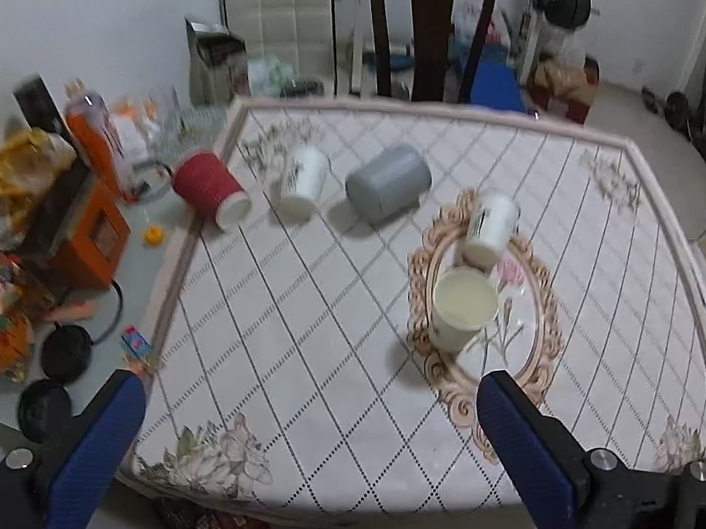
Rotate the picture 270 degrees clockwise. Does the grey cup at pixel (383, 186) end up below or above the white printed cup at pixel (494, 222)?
below
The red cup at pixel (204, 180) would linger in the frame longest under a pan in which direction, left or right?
left
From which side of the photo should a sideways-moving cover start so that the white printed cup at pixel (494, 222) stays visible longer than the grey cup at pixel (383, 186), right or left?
left
